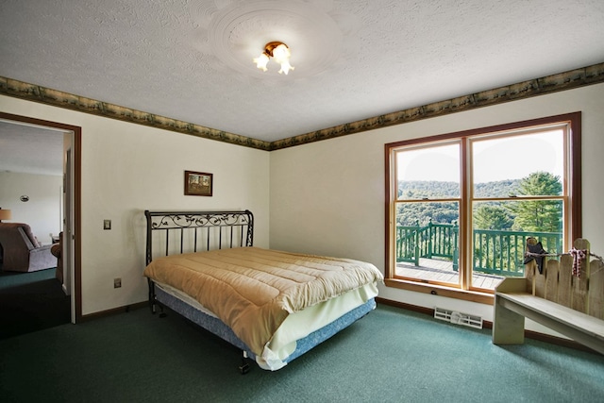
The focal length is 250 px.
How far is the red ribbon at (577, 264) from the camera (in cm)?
212.9
